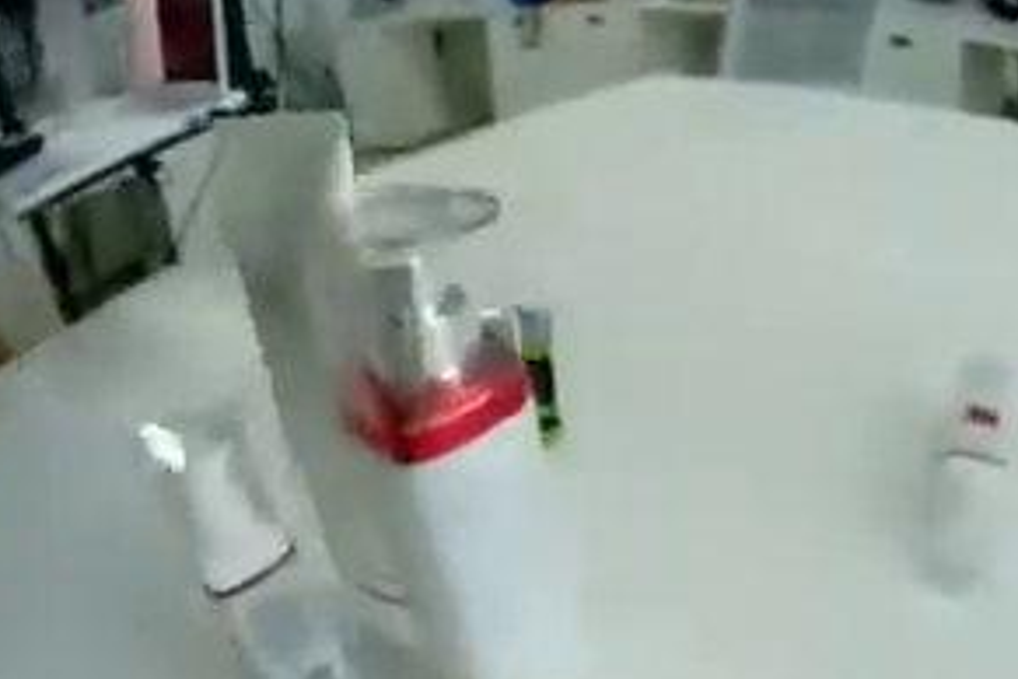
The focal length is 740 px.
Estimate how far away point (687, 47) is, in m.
2.434
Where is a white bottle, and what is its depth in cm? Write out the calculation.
Location: (474, 509)
Edge pixels: (383, 517), (550, 465)
Apparent size = sqrt((550 - 383)^2 + (517 - 465)^2) = 175 px
Real size ≈ 4.3 cm
Depth = focal length * real size / apparent size = 740 * 4.3 / 175 = 18.2 cm
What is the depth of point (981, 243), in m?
0.527
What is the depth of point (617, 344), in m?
0.424
